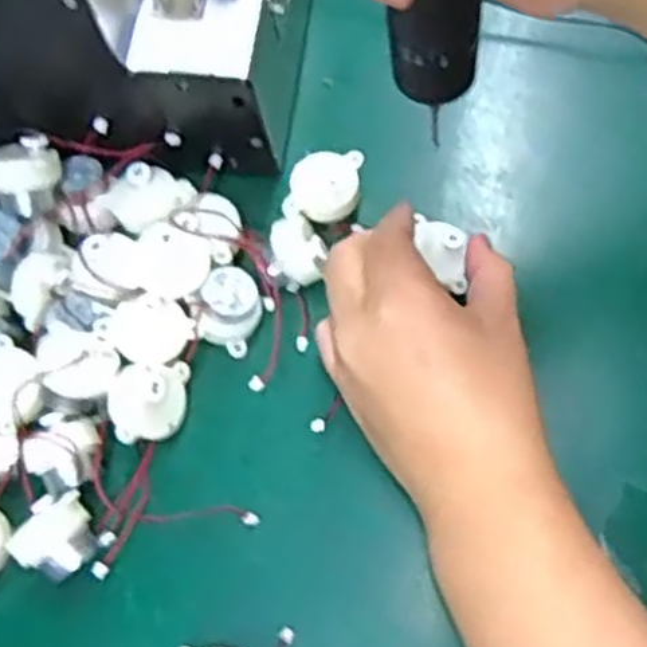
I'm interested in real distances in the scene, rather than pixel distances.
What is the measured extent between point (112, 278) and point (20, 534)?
0.12 meters

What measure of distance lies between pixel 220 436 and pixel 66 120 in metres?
0.17

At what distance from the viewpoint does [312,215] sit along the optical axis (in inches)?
17.21

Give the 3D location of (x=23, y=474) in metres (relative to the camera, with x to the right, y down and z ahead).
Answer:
(-0.125, 0.065, 0.405)

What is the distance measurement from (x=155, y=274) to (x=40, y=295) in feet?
0.17

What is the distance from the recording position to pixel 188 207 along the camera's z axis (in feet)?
1.41

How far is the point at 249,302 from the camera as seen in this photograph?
42.1 centimetres

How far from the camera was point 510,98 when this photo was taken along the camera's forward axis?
1.553 ft

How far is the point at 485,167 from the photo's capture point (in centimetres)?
49.3

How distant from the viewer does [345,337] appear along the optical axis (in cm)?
36.2

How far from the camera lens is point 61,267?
1.387 feet

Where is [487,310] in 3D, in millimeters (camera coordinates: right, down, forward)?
(71, -5, 376)

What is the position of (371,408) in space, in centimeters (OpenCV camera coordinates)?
(2.1, 3.5, 36.7)

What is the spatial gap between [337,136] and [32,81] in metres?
0.15

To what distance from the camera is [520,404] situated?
350mm

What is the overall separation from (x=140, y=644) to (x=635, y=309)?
0.31m

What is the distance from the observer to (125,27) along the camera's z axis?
15.73 inches
